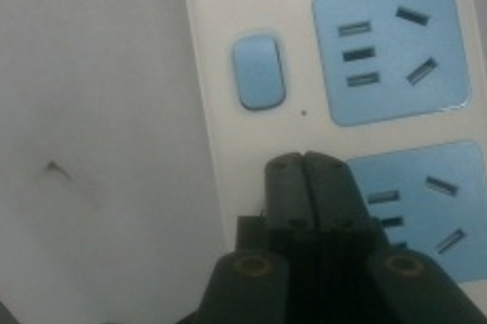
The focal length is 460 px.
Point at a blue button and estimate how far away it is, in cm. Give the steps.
Pixel: (255, 58)
Opposite edges: (252, 37), (264, 108)
Size in the image = sqrt((264 - 252)^2 + (108 - 37)^2) = 72 px
Physical size: about 1.8 cm
Distance = focal length * physical size / size in the image = 460 * 1.8 / 72 = 11.5 cm
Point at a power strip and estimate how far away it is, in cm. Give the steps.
Pixel: (339, 54)
Opposite edges: (210, 135), (486, 90)
Size in the image = sqrt((486 - 210)^2 + (135 - 90)^2) = 280 px
Physical size: about 6.8 cm
Distance = focal length * physical size / size in the image = 460 * 6.8 / 280 = 11.2 cm
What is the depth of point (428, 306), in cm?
6.2
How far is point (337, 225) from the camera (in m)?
0.076
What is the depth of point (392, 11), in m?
0.112
